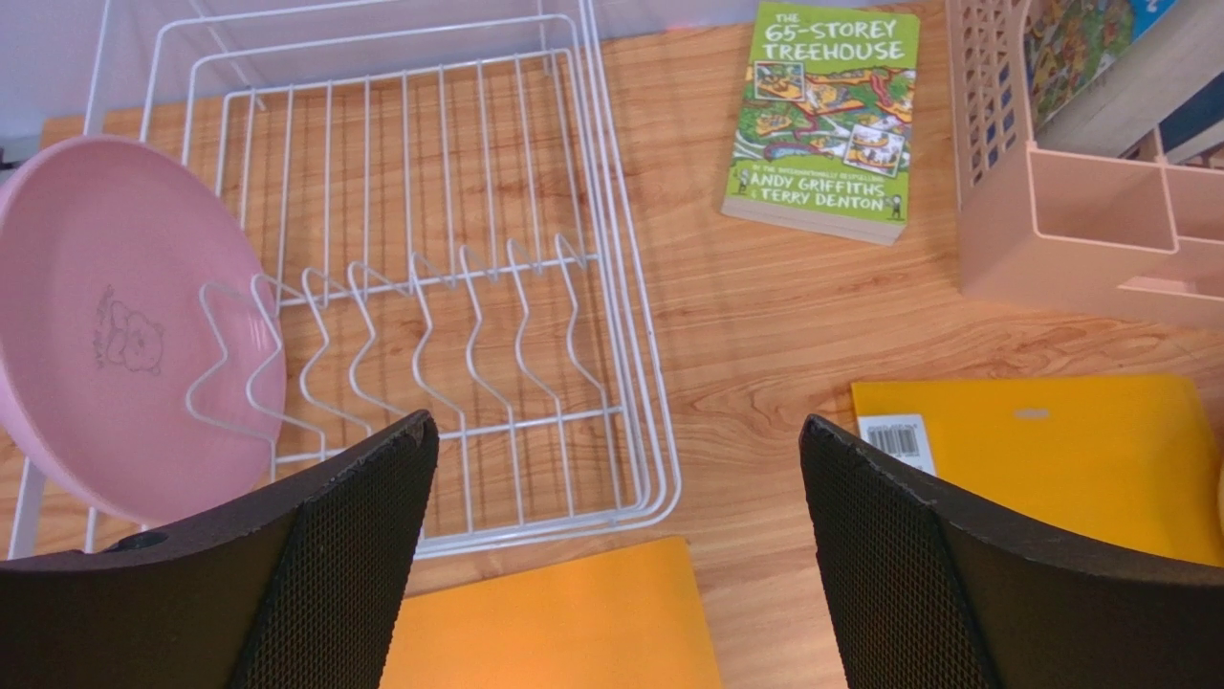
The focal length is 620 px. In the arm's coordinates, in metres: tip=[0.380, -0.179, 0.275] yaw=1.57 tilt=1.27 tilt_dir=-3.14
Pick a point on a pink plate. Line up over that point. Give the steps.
Pink plate: pixel (120, 235)
Spot straight below the gripper: (620, 540)
Gap right in the picture: about -0.258 m
Gap up in the picture: about 0.132 m
Picture right, in the arm's axes = (cos(yaw), sin(yaw)) = (cos(1.57), sin(1.57)) = (0.001, 1.000)
Picture up, in the arm's axes = (-sin(yaw), cos(yaw)) = (-1.000, 0.001)
Move = gap right * picture right + gap up * picture up = -0.258 * (0.001, 1.000) + 0.132 * (-1.000, 0.001) = (-0.132, -0.258) m
New position = tip + move = (0.380, -0.179) + (-0.132, -0.258) = (0.248, -0.437) m
Length of the move = sqrt((-0.132)^2 + (-0.258)^2) = 0.290 m
Lined up before the move (within 0.02 m)? 0.290 >= 0.02, so no
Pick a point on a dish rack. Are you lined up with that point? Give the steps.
Dish rack: pixel (397, 135)
Spot straight below the gripper: (620, 540)
Gap right in the picture: about -0.184 m
Gap up in the picture: about 0.309 m
Picture right, in the arm's axes = (cos(yaw), sin(yaw)) = (cos(1.57), sin(1.57)) = (0.001, 1.000)
Picture up, in the arm's axes = (-sin(yaw), cos(yaw)) = (-1.000, 0.001)
Move = gap right * picture right + gap up * picture up = -0.184 * (0.001, 1.000) + 0.309 * (-1.000, 0.001) = (-0.309, -0.184) m
New position = tip + move = (0.380, -0.179) + (-0.309, -0.184) = (0.071, -0.363) m
Length of the move = sqrt((-0.309)^2 + (-0.184)^2) = 0.360 m
Lined up (within 0.02 m)? 0.360 >= 0.02, so no
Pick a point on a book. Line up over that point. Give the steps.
Book: pixel (818, 175)
Spot straight below the gripper: (620, 540)
Gap right in the picture: about 0.141 m
Gap up in the picture: about 0.255 m
Picture right, in the arm's axes = (cos(yaw), sin(yaw)) = (cos(1.57), sin(1.57)) = (0.001, 1.000)
Picture up, in the arm's axes = (-sin(yaw), cos(yaw)) = (-1.000, 0.001)
Move = gap right * picture right + gap up * picture up = 0.141 * (0.001, 1.000) + 0.255 * (-1.000, 0.001) = (-0.255, 0.141) m
New position = tip + move = (0.380, -0.179) + (-0.255, 0.141) = (0.125, -0.038) m
Length of the move = sqrt((-0.255)^2 + 0.141^2) = 0.291 m
Lined up before the move (within 0.02 m)? 0.291 >= 0.02, so no
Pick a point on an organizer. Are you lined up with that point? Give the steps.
Organizer: pixel (1141, 235)
Spot straight below the gripper: (620, 540)
Gap right in the picture: about 0.328 m
Gap up in the picture: about 0.181 m
Picture right, in the arm's axes = (cos(yaw), sin(yaw)) = (cos(1.57), sin(1.57)) = (0.001, 1.000)
Picture up, in the arm's axes = (-sin(yaw), cos(yaw)) = (-1.000, 0.001)
Move = gap right * picture right + gap up * picture up = 0.328 * (0.001, 1.000) + 0.181 * (-1.000, 0.001) = (-0.181, 0.328) m
New position = tip + move = (0.380, -0.179) + (-0.181, 0.328) = (0.199, 0.149) m
Length of the move = sqrt((-0.181)^2 + 0.328^2) = 0.375 m
Lined up (within 0.02 m)? 0.375 >= 0.02, so no
